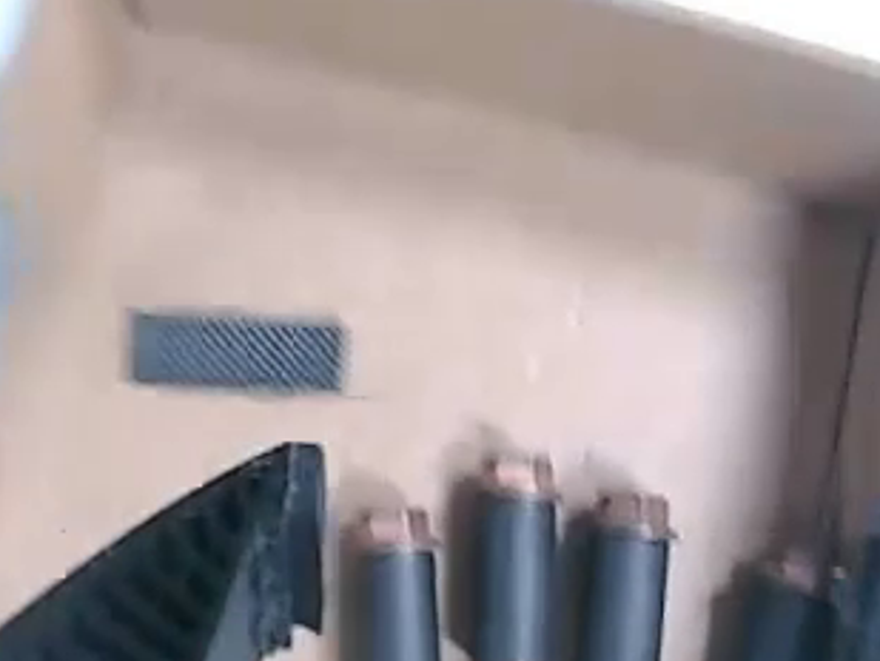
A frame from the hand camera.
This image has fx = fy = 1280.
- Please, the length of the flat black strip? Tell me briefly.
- Around 2.0 in long.
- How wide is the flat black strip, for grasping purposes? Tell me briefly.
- Close to 0.7 in.
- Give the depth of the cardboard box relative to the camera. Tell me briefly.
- 10.5 in.
